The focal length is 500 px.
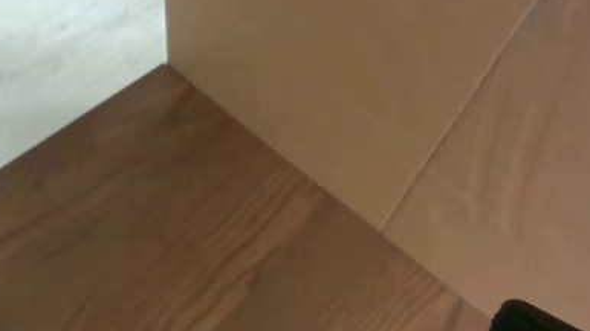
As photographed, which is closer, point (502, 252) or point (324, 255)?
point (502, 252)

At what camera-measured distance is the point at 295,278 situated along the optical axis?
60.7cm

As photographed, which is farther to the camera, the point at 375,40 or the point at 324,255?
the point at 324,255

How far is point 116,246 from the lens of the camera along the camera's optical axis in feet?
1.928

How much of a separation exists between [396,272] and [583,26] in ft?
1.178

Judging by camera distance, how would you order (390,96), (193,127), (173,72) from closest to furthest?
(390,96), (193,127), (173,72)

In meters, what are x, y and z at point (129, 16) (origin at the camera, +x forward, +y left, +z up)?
(0.639, 0.222, 0.201)

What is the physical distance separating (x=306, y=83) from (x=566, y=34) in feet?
0.884

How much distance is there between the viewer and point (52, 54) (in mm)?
570

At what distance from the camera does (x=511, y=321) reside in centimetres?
9.8

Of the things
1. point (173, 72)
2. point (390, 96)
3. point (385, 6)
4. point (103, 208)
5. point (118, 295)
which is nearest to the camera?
point (385, 6)

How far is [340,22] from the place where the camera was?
493 millimetres

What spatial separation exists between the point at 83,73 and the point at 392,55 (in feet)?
1.338

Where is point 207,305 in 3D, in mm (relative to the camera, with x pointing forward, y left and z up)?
(568, 103, -164)

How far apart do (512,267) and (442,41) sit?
0.254m

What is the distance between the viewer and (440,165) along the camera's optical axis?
0.521 meters

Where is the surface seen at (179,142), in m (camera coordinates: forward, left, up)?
(0.689, 0.165, 0.032)

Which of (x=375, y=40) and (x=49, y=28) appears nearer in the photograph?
(x=375, y=40)

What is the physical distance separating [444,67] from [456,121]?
0.177 ft

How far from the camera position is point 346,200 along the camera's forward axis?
0.668m

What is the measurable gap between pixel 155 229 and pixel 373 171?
276 mm

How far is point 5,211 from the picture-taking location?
58.6 cm

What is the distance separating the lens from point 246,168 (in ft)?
2.246
